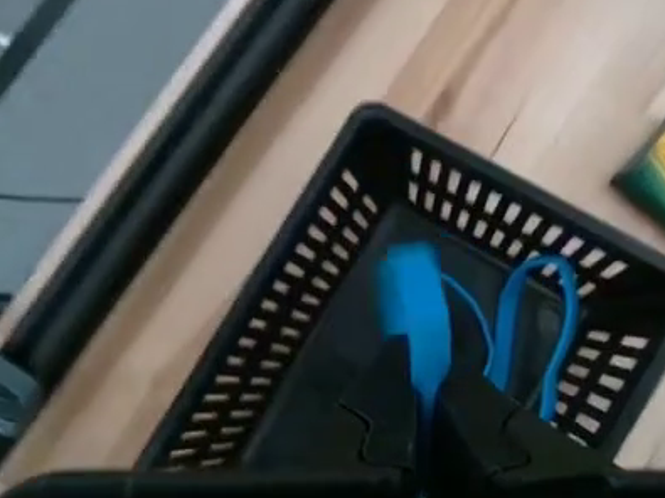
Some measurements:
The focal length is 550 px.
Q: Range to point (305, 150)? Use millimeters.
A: I'd estimate 228 mm.
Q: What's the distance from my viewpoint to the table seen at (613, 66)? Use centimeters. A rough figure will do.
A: Close to 21 cm.
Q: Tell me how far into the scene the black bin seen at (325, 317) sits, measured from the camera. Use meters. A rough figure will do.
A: Roughly 0.21 m.
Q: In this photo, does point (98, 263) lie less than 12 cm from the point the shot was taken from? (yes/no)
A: No.
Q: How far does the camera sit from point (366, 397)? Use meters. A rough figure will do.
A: Close to 0.08 m.
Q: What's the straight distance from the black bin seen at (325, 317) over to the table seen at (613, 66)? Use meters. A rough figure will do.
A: roughly 0.15 m
